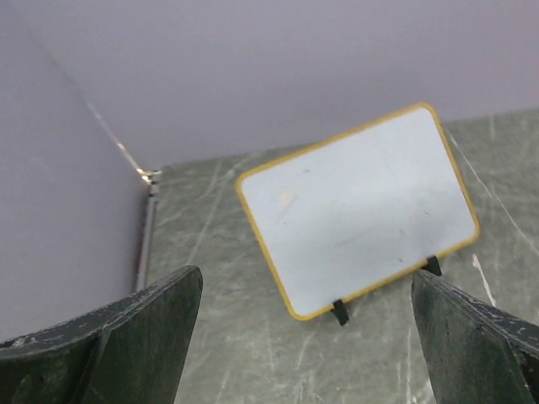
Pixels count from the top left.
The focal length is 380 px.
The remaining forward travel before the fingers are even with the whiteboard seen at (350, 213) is 27cm.
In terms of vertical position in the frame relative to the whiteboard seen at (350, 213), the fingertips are further down.
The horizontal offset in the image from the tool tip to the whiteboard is 5cm to the right.
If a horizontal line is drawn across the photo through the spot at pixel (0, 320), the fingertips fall above it.
